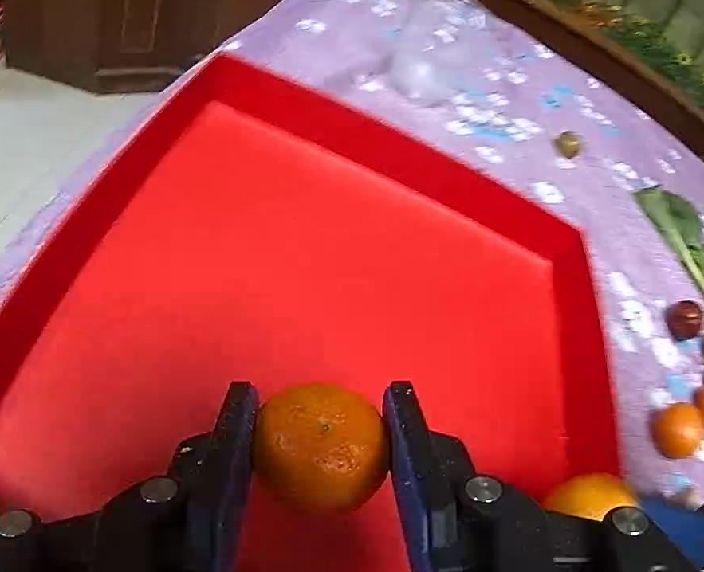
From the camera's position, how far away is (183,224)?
7.79 inches

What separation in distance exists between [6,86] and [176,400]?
1654 mm

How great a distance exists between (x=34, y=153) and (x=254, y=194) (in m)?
1.264

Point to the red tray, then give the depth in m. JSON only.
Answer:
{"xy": [500, 193], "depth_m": 0.265}

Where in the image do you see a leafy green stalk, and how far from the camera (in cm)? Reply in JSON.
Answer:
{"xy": [691, 241], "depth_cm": 40.5}

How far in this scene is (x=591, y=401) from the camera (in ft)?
0.691

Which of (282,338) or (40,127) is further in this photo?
(40,127)

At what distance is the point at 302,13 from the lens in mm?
389

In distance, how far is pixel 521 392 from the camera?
0.223 m

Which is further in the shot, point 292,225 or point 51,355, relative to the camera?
point 292,225

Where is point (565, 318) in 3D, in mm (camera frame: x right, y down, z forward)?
(120, 19, 257)

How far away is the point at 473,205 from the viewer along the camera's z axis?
0.899 feet

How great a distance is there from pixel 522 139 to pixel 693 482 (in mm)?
310

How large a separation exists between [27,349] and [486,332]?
0.202m

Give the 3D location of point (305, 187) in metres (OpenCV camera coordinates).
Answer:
(-0.023, -0.049, 0.242)

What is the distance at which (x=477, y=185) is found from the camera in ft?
0.866

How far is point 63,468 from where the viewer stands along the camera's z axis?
125 mm

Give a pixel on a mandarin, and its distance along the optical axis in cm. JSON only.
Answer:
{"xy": [322, 446], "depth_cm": 10.1}

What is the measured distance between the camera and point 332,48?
367mm

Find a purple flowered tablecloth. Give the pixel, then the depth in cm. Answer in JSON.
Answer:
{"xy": [564, 114], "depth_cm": 48.6}

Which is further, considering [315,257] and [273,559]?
[315,257]
